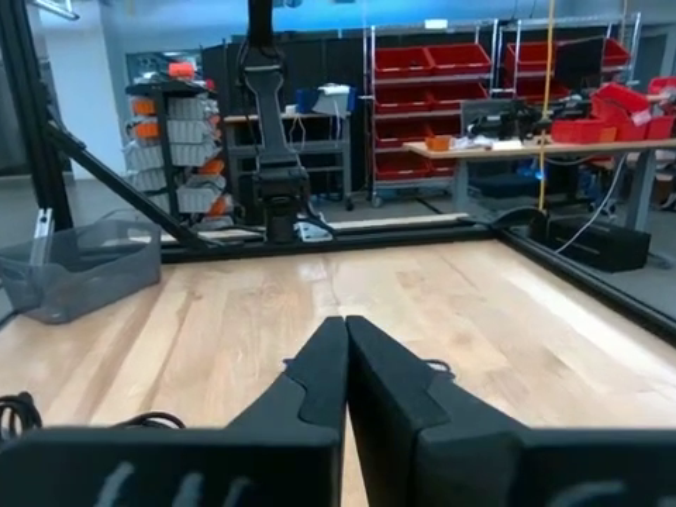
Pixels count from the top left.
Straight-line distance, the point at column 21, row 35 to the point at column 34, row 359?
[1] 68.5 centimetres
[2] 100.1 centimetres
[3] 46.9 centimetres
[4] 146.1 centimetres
3
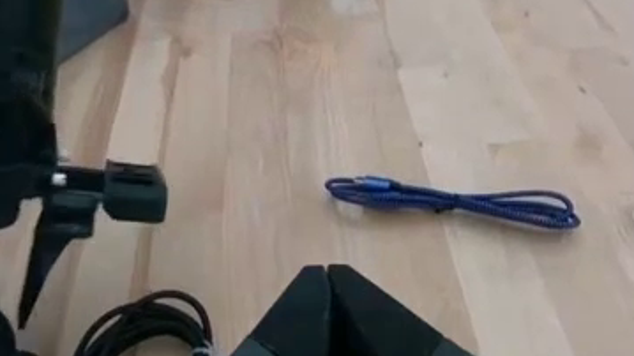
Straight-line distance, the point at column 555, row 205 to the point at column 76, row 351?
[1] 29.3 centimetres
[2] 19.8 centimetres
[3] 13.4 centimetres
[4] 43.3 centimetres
1
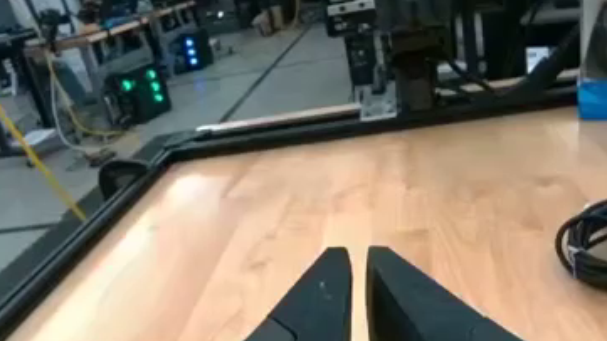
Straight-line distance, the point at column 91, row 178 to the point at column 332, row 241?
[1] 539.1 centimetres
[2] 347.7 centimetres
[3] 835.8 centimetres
2
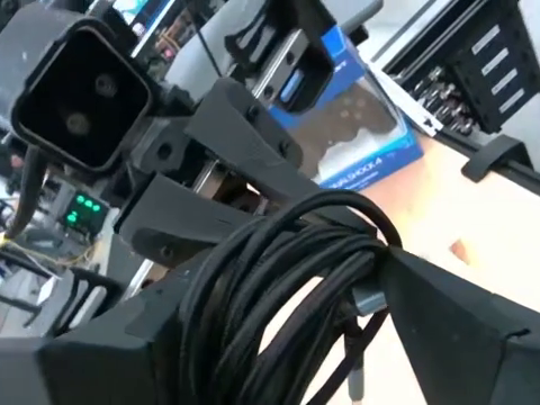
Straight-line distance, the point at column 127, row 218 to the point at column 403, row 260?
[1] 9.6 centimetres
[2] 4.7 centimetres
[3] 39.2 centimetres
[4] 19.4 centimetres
1
